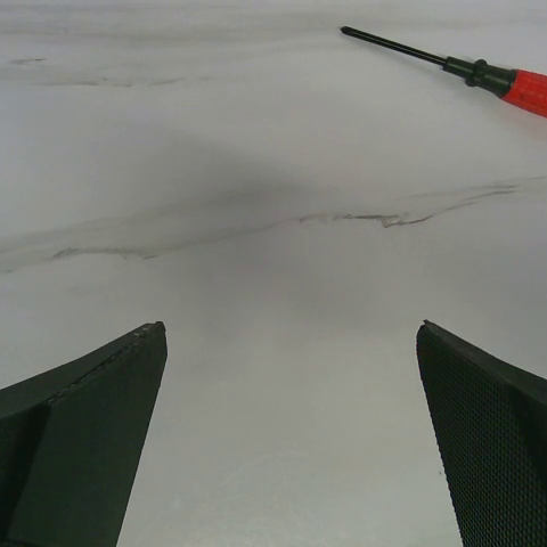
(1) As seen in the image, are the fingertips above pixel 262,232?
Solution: no
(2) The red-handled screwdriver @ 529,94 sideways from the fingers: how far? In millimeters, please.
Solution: 154 mm to the right
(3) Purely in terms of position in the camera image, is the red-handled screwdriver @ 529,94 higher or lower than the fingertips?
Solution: higher
